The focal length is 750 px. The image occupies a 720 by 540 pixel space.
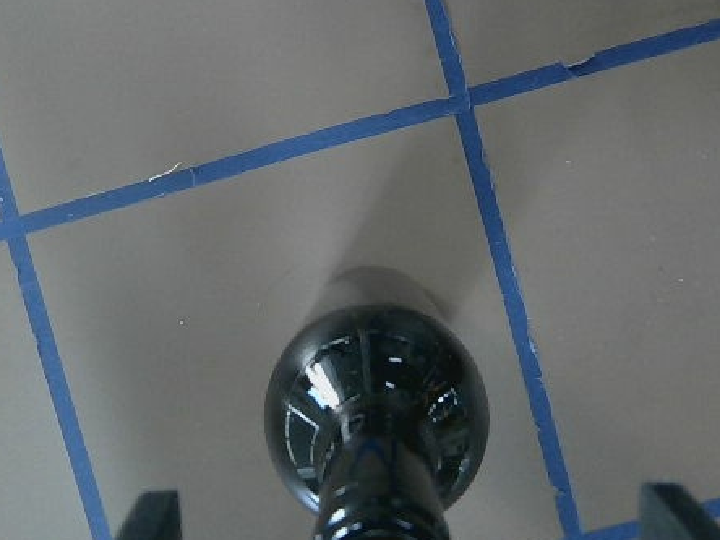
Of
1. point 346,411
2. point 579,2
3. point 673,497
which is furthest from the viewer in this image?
point 579,2

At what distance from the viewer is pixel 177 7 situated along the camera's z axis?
37.5cm

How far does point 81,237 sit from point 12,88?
0.085m

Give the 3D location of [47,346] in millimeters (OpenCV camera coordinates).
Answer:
(-164, 40, 396)

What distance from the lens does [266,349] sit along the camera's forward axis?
15.50 inches

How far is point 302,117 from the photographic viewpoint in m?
0.380

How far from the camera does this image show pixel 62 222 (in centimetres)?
38.8

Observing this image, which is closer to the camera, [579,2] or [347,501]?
[347,501]

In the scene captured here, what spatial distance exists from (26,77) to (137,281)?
120 millimetres

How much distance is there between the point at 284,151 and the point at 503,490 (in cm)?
21.0

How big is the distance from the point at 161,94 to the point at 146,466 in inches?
7.67

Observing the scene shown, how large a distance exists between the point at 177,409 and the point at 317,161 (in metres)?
0.149

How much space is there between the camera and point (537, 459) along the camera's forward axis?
39.8 cm

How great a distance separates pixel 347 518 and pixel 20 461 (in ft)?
1.026

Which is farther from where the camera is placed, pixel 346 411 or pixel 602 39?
pixel 602 39

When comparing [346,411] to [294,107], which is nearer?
[346,411]

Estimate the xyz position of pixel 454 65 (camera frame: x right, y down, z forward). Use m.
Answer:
(0.048, -0.104, 0.376)

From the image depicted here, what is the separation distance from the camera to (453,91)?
377 mm

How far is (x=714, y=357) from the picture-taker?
15.36 inches

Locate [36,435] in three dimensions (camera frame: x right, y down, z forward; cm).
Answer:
(-17.1, 8.7, 40.1)

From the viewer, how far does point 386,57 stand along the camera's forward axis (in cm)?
37.6

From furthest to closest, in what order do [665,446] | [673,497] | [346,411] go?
[665,446] > [346,411] > [673,497]

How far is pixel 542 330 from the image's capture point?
39.0cm
